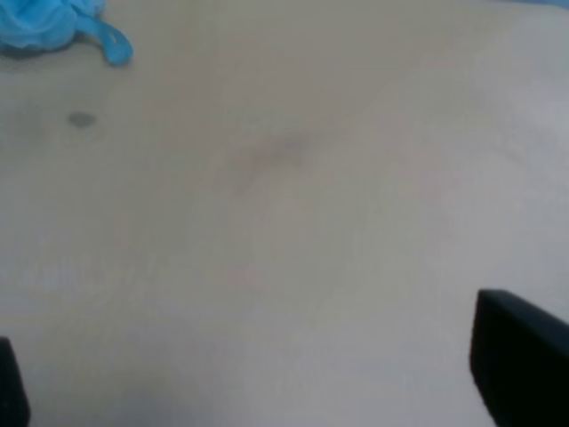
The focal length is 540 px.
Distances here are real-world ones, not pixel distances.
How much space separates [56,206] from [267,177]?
0.172 m

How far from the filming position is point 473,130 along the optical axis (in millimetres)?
496

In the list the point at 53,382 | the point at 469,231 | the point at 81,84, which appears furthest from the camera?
the point at 81,84

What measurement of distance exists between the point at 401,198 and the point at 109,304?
24.3 centimetres

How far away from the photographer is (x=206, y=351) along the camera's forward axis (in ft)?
1.237

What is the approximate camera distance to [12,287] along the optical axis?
40.2 cm

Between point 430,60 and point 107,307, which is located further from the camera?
point 430,60

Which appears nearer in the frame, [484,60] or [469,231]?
[469,231]

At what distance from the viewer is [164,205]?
1.458 ft

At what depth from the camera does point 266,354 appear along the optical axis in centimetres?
37.7

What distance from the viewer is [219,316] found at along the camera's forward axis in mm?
392

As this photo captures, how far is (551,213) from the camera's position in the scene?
44.7 cm

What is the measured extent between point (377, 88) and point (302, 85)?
0.071 meters

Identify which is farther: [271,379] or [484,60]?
[484,60]

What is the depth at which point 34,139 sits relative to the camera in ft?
1.578

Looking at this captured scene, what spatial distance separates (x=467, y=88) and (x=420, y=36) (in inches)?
3.30

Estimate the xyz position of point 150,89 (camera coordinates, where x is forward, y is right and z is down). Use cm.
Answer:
(51.8, -13.1, -12.8)

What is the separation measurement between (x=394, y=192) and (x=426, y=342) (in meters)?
0.131

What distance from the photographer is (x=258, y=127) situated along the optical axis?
1.619ft

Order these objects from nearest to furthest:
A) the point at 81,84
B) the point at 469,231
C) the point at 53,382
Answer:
the point at 53,382 → the point at 469,231 → the point at 81,84

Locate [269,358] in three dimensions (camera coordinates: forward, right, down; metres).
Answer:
(0.375, -0.014, 0.092)

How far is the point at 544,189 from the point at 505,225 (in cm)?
5.5

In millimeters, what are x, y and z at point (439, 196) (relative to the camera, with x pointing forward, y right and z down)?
(454, 124, -24)
